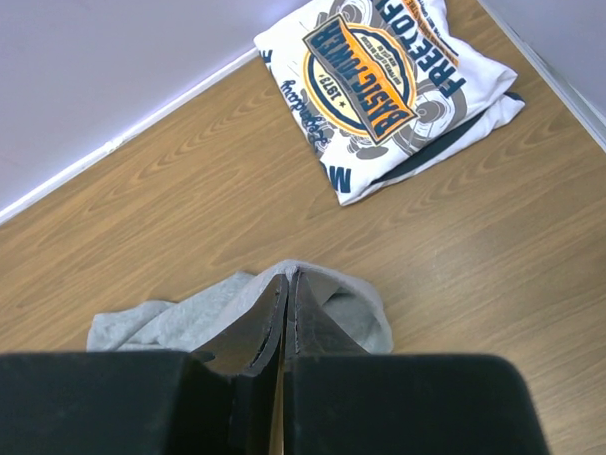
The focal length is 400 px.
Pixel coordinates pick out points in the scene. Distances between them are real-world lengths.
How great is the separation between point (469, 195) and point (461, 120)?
8.2 centimetres

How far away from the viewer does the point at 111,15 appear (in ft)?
1.409

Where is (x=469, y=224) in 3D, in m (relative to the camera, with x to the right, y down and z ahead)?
(0.179, -0.003, 0.422)

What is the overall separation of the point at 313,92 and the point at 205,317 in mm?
293

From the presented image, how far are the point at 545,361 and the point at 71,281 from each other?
1.929 ft

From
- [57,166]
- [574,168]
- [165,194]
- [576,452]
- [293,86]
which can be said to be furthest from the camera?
[57,166]

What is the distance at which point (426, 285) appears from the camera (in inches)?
16.53

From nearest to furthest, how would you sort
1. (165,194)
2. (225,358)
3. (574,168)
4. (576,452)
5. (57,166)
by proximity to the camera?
1. (225,358)
2. (576,452)
3. (574,168)
4. (165,194)
5. (57,166)

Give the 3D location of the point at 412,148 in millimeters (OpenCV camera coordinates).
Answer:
(117, -84, 422)

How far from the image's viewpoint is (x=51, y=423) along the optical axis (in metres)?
0.030

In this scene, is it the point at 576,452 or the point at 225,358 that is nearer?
the point at 225,358

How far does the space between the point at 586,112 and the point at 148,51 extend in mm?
511

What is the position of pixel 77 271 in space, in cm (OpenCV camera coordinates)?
(-31.7, 6.2, 55.2)

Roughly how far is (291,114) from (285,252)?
0.181 metres

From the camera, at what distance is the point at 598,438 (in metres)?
0.350

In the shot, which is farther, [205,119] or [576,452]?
[205,119]

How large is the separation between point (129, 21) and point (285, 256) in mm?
320

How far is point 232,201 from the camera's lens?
0.508 metres

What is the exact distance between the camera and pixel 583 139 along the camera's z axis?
0.409 m

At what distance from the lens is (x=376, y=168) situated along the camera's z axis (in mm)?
428

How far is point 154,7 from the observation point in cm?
44.3

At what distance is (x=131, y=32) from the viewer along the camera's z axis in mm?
457

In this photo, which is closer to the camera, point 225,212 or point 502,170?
point 502,170
